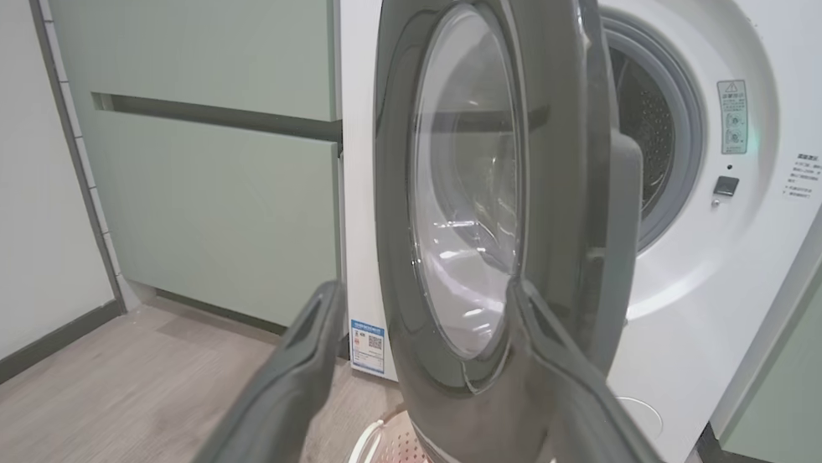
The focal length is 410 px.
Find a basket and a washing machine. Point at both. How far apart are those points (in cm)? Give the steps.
Basket: pixel (385, 446), depth ≈ 55.2 cm
Washing machine: pixel (705, 54), depth ≈ 43.1 cm
Gap in the image plane ≈ 59.2 cm
Depth gap = 55.2 - 43.1 = 12.1 cm
Distance = √(gap in the image plane² + depth gap²) = √(59.2² + 12.1²) = 60.4 cm
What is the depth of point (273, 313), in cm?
81.9
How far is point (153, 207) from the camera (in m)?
0.805
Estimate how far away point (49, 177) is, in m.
0.765
